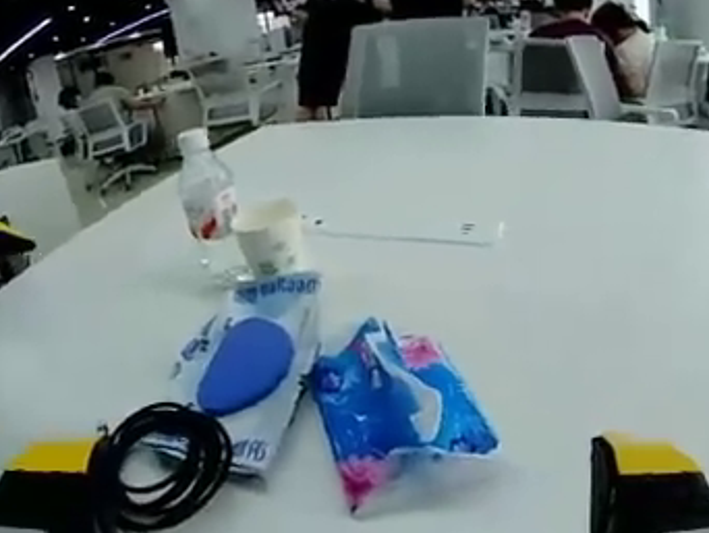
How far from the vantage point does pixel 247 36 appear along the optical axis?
5.135 m

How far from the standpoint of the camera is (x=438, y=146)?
0.822m

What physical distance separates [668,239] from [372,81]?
3.191 ft

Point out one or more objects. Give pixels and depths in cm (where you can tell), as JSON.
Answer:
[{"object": "thin white strip", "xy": [403, 233], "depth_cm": 54.2}, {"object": "cable", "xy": [162, 461]}]

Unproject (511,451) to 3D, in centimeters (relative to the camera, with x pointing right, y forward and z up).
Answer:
(10.5, 26.3, -12.5)

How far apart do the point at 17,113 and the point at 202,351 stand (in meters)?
6.559

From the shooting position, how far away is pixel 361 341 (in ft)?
1.096

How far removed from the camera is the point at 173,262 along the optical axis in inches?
22.44

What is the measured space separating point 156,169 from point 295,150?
3440 mm

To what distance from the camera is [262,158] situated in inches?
36.72

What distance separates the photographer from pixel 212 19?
492.9 cm

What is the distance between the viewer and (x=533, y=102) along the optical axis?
1891mm

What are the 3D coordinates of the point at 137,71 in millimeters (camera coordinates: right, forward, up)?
(-2940, 4993, 2626)

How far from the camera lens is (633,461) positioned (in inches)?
3.08

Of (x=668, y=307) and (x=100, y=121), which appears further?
(x=100, y=121)

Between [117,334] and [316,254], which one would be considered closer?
[117,334]

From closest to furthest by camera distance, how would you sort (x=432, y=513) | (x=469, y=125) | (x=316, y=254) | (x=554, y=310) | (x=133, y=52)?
(x=432, y=513) → (x=554, y=310) → (x=316, y=254) → (x=469, y=125) → (x=133, y=52)

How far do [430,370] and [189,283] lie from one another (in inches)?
12.84
